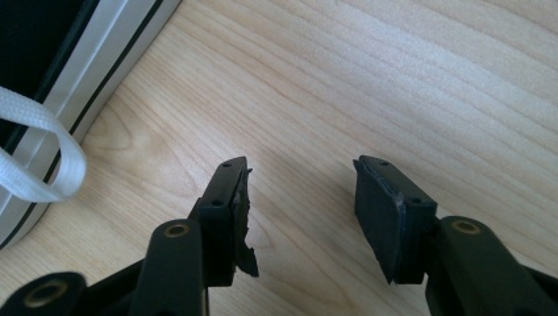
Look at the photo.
Question: What is the true 3D distance from pixel <198, 236> to pixel <255, 37>? Spell it out.
Answer: Nine centimetres.

Question: Can you tell how far pixel <327, 78> is from the camera? Spell it out.
Answer: Twelve centimetres.

Question: Which is nearer to us in this shot, pixel <300, 269> or pixel <29, 62>?
Answer: Pixel <29, 62>.

